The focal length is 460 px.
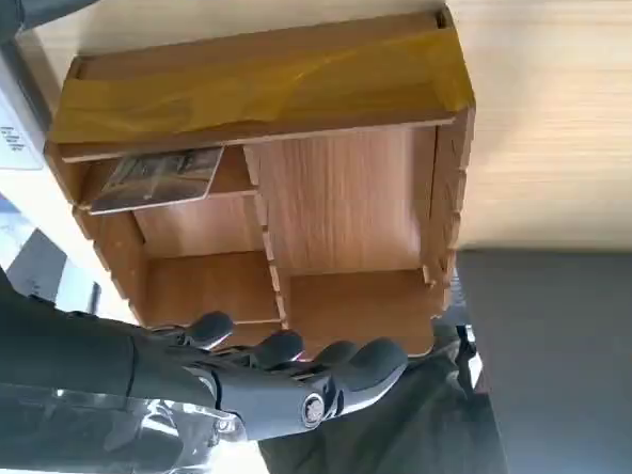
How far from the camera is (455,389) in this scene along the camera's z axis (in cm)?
100.3

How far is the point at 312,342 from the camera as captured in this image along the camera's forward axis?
312mm

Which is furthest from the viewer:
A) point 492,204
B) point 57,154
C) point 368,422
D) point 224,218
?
point 368,422

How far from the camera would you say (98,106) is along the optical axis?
22.6 cm

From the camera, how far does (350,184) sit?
28.5 cm

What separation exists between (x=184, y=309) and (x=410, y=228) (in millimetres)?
160

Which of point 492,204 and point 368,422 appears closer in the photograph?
point 492,204

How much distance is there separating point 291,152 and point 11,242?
2.373m

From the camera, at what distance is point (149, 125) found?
219 millimetres

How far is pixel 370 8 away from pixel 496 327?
12.50 inches

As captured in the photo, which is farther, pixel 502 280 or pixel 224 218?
pixel 502 280

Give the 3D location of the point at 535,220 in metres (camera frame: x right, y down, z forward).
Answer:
(0.204, -0.015, 0.446)

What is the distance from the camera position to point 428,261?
319 millimetres

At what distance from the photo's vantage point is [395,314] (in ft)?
1.043

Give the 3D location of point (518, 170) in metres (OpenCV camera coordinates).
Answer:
(0.157, -0.052, 0.372)

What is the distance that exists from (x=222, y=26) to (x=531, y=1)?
0.514 ft

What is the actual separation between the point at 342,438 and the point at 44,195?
752 millimetres

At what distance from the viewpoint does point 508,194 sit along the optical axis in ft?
1.325

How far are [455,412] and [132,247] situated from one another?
84.2 cm

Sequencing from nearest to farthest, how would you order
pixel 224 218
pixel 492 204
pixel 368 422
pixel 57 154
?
1. pixel 57 154
2. pixel 224 218
3. pixel 492 204
4. pixel 368 422

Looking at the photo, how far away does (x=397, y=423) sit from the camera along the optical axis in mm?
926

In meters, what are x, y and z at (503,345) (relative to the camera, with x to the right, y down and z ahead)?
(0.167, 0.098, 0.427)

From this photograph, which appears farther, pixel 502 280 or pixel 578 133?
pixel 502 280
